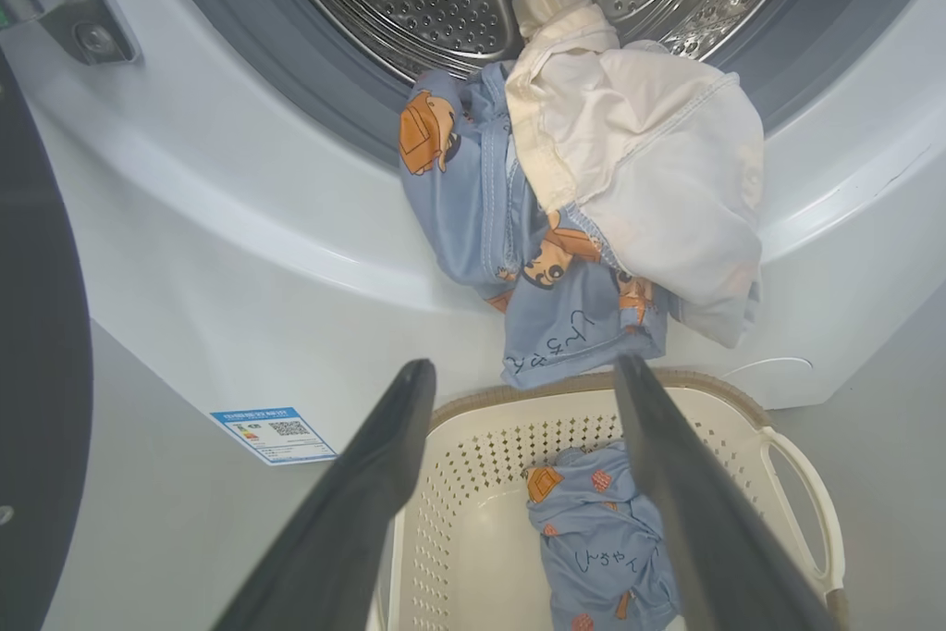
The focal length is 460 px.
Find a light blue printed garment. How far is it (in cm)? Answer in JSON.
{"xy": [584, 311], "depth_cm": 24.4}
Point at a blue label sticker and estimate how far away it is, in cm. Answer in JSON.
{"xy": [276, 422], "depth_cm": 41.8}
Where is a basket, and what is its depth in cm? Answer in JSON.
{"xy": [465, 587], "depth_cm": 38.6}
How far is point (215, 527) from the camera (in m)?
0.420
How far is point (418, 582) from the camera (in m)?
0.317
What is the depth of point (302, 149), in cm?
22.9
